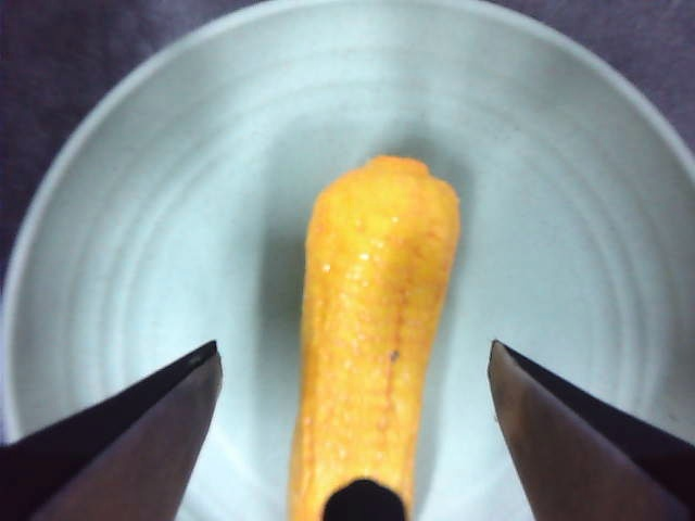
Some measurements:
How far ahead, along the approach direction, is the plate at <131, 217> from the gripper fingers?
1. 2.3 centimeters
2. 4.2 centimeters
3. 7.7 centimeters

1.

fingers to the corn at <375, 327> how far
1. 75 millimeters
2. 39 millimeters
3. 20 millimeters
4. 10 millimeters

3.

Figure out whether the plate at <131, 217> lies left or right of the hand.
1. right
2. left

2.

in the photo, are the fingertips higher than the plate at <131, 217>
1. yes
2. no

2.

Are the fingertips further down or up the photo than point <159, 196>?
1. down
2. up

1.

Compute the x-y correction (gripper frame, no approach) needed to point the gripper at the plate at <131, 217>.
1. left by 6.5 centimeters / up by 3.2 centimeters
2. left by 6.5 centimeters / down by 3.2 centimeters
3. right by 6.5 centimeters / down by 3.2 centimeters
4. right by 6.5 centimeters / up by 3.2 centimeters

1.

